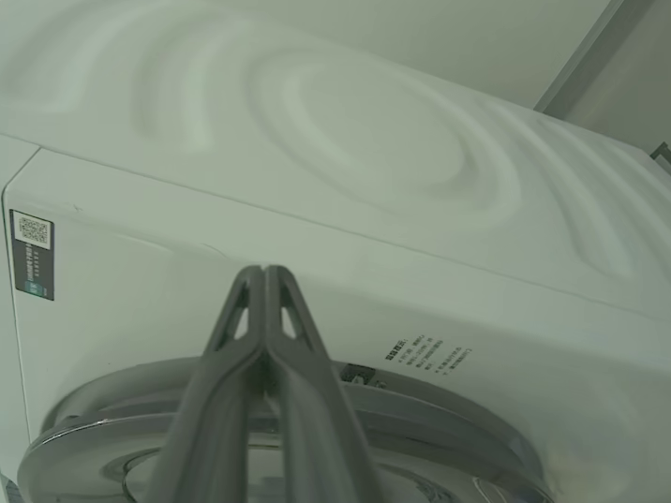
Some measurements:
**Say the depth of the spot at (348,301). (Unit: millimetres) Roughly is fine.**
253 mm.

**Distance from the machine at (361,135) to the door at (473,465)? (Unit: millimetres) Roughly is fine.**
253 mm.

**Quick one: the machine at (361,135) or the door at (473,465), which is farther out from the camera?**
The machine.

**Depth to the spot at (542,272), please. (Unit: millimetres) Roughly is fine.**
338 mm.

**Find the distance between the spot at (589,478) and the spot at (348,301). (Unit: millimetres) Roughly is fine.**
257 mm.

